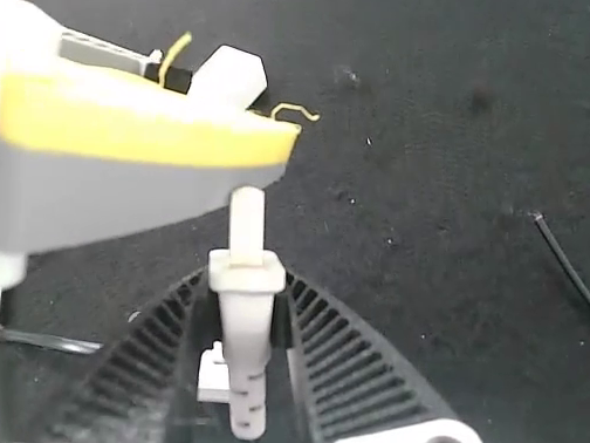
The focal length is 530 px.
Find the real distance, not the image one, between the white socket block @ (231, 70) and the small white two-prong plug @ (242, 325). Somewhere around 20.9 cm.
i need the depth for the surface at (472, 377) Around 20.0 cm.
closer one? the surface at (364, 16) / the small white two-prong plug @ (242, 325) The small white two-prong plug @ (242, 325) is closer.
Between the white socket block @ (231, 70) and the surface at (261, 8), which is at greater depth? The farther one is the surface at (261, 8).
